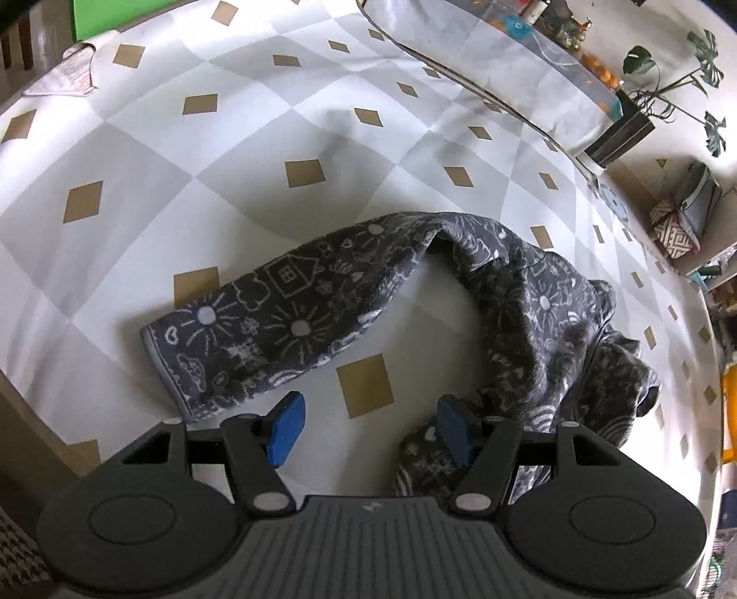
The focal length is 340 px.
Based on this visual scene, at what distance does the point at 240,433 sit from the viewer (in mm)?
87

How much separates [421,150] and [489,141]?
203mm

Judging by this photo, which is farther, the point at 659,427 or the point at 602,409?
the point at 659,427

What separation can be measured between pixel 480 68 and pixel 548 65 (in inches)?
12.29

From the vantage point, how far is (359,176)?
397 mm

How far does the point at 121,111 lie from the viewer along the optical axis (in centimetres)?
29.4

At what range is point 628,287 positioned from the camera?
1.988ft

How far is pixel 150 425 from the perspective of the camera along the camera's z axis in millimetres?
217

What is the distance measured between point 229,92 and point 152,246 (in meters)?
0.266

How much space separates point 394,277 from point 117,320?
239 mm

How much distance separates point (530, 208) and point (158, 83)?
634 millimetres

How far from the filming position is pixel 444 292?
1.118 feet

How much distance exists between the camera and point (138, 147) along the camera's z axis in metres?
0.294

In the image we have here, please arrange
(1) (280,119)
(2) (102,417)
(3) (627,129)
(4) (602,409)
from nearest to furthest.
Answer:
(2) (102,417), (4) (602,409), (1) (280,119), (3) (627,129)

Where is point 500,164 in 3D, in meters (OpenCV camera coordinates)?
(0.241, -0.291, 0.566)

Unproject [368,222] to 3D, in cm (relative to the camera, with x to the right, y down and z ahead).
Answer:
(-0.3, -10.1, 34.6)

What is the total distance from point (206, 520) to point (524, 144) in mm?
823

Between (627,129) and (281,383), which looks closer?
(281,383)

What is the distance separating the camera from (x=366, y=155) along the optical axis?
1.386 ft

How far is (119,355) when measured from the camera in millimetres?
228

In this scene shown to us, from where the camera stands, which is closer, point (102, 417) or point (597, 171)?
point (102, 417)

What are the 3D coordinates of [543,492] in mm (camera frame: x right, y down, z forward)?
(35, 35, 58)

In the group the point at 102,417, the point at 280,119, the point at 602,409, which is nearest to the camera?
the point at 102,417
